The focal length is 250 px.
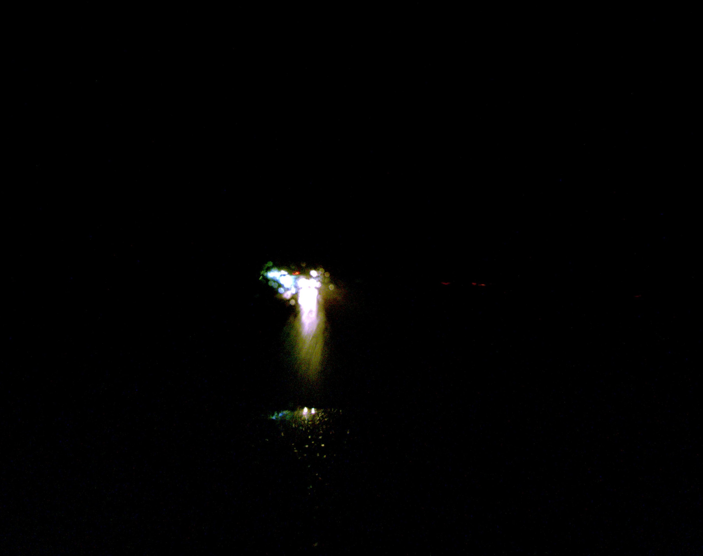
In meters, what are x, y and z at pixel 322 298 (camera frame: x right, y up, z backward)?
(-2.43, -1.37, -19.51)

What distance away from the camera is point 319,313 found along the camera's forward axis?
12.0m

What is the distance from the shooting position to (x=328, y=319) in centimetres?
1017

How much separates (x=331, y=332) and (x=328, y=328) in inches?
23.8

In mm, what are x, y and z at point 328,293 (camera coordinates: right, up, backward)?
(-2365, -1235, -23374)

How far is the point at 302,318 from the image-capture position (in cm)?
1061

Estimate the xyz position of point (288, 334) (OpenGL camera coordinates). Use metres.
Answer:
(-1.98, -1.67, -7.64)

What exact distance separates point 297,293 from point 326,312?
44.7 ft

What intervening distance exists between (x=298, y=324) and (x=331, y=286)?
25.9m

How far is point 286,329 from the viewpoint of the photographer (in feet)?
27.7

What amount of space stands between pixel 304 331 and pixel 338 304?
7290 millimetres

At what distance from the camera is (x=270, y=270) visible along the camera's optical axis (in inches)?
1254

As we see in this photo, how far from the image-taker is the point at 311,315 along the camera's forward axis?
37.2ft

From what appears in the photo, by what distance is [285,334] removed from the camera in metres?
7.78

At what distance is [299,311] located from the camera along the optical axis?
42.0ft

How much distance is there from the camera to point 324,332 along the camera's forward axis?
25.5 feet
